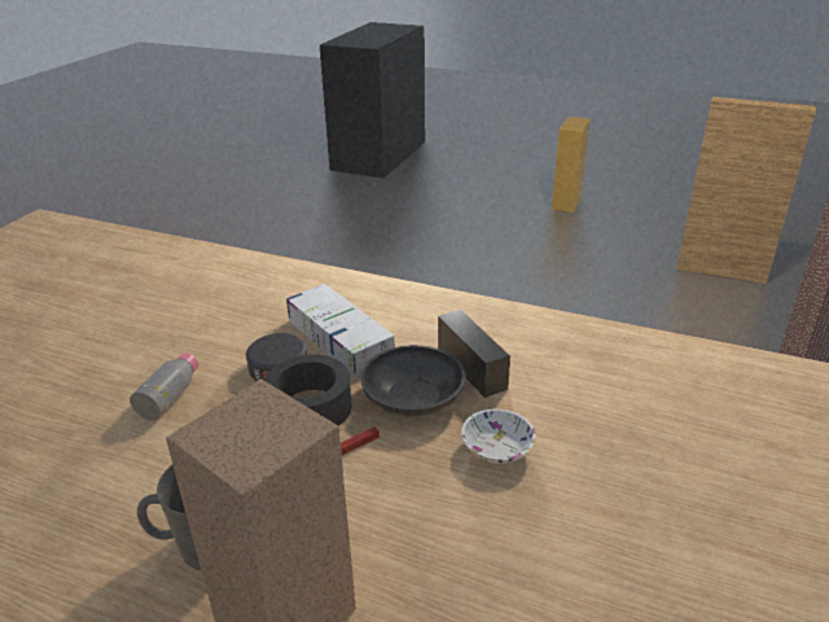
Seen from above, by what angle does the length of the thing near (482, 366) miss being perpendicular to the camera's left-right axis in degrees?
27

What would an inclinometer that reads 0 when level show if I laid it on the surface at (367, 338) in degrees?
1

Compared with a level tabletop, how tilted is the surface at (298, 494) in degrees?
90

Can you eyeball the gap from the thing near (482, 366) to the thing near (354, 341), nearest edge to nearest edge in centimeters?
6.8

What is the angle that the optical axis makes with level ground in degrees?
33

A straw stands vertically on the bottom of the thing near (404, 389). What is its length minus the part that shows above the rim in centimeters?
3.3

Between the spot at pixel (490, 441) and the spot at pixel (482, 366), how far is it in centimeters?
10.6

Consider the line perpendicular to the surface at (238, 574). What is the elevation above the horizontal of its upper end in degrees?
0

